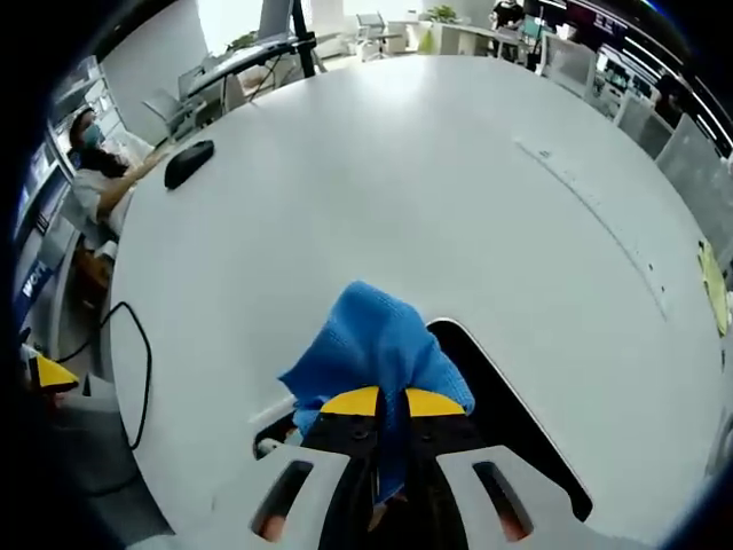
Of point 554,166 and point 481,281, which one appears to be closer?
point 481,281

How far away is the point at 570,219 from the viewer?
0.18 metres

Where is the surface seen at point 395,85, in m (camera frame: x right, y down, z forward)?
(0.026, -0.346, 0.328)

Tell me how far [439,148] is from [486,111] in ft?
0.51

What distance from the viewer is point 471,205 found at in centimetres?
18.9

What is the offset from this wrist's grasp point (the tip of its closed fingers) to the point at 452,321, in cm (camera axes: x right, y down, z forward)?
(3.2, -3.0, 1.4)

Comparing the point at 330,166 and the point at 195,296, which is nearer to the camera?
the point at 195,296

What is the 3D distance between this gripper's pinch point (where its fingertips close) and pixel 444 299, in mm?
58

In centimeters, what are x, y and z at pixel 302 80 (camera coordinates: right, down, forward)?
(-18.0, -45.9, 39.6)

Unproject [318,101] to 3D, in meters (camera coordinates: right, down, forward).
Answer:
(-0.103, -0.296, 0.312)

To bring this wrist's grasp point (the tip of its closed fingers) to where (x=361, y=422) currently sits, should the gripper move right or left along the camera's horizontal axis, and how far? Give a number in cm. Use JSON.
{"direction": "left", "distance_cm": 1.8}

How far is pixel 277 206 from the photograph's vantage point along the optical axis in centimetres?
20.1

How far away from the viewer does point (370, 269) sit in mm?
167

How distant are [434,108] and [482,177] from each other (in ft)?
0.53

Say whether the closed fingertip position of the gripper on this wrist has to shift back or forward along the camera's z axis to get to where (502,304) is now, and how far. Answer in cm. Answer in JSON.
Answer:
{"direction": "forward", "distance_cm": 2.2}

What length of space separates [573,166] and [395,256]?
28.3cm

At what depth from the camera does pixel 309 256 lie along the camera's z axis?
0.17m

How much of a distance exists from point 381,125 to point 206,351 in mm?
300

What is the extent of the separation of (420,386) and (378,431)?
3.4cm

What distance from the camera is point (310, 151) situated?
237 millimetres

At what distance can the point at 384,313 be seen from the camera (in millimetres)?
120

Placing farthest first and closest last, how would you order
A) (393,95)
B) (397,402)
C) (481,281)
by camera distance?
(393,95) > (481,281) > (397,402)

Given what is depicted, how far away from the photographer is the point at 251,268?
0.17m

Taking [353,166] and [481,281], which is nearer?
[481,281]

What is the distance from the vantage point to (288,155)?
239 millimetres

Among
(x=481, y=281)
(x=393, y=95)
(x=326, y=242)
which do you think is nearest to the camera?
(x=481, y=281)

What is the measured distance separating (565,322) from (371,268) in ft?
0.49
